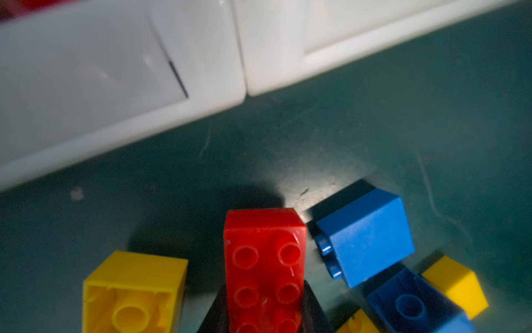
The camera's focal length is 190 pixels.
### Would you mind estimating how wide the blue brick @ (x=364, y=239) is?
4.5 cm

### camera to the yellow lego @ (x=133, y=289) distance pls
7.0 cm

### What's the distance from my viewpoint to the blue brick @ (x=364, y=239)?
9.0 cm

